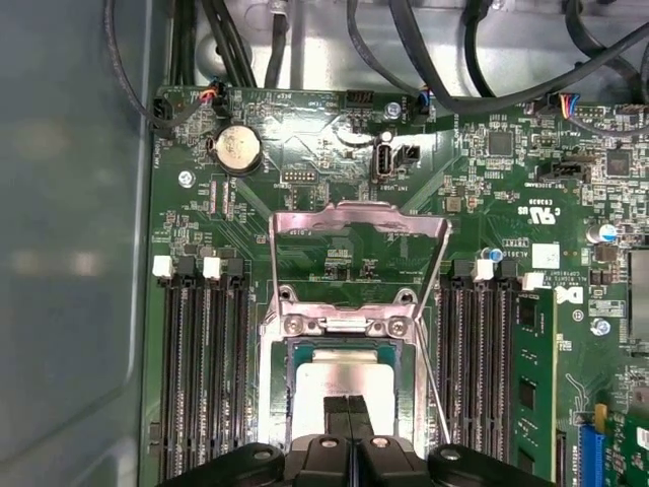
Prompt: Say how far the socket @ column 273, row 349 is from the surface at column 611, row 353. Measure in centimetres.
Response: 16

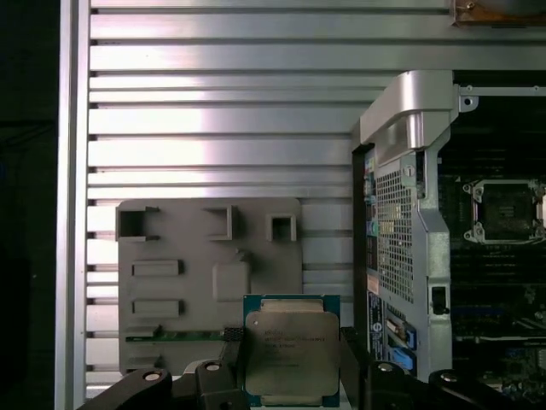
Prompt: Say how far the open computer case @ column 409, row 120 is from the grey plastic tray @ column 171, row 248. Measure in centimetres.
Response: 29

